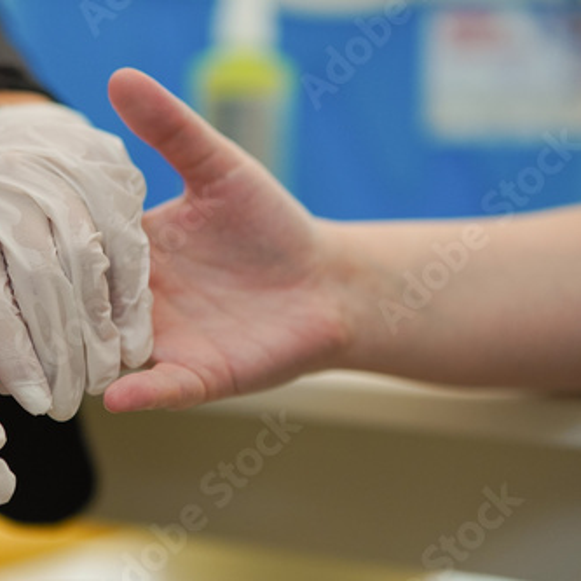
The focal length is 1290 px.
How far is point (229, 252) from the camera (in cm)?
61.6
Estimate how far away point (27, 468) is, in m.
0.73
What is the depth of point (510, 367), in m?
0.65
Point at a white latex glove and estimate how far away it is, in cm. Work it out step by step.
Pixel: (44, 250)
Edge pixels: (13, 107), (75, 410)
Apparent size = √((75 − 13)² + (410 − 107)²) = 309 px
Actual size ≈ 13.0 cm
Distance from the camera = focal length × actual size / apparent size = 1290 × 13.0 / 309 = 54.3 cm
